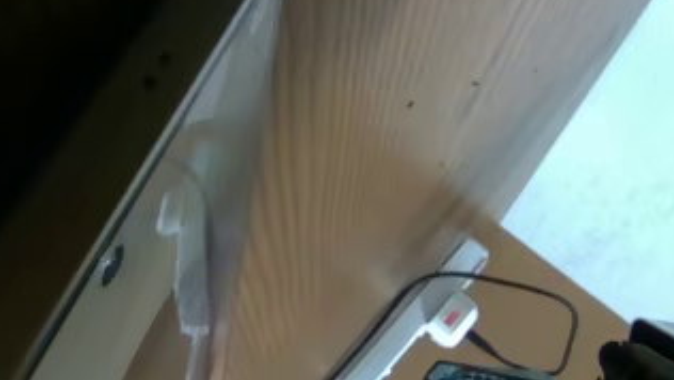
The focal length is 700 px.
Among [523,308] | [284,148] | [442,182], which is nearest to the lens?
[284,148]

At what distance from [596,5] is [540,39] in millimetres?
84

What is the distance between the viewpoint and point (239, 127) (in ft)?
0.295

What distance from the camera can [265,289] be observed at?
201 millimetres

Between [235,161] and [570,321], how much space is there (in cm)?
116.3

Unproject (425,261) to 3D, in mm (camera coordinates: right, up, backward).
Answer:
(71, -57, -578)

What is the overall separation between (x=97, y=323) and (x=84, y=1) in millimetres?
31

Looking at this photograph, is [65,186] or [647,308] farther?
[647,308]

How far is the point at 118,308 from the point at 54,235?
0.017 meters

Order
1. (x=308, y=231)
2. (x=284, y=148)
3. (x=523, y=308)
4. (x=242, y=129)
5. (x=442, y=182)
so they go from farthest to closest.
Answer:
(x=523, y=308) → (x=442, y=182) → (x=308, y=231) → (x=284, y=148) → (x=242, y=129)

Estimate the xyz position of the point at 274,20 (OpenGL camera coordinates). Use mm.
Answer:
(-8, 21, -84)

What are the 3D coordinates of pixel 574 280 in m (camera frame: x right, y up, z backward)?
(0.397, -0.150, -1.197)

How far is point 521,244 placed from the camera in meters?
1.217

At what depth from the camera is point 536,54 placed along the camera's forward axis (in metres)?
0.309

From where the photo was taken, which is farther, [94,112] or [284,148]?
[284,148]

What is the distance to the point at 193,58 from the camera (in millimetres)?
66

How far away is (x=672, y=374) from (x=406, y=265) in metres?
0.396

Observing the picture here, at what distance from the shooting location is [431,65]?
183mm

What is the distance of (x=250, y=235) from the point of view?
6.14 inches

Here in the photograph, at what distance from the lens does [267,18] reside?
0.080 metres

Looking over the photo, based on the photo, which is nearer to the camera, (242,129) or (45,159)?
(45,159)

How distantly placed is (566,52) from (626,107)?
1.399ft

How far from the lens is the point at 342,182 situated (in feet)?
0.619
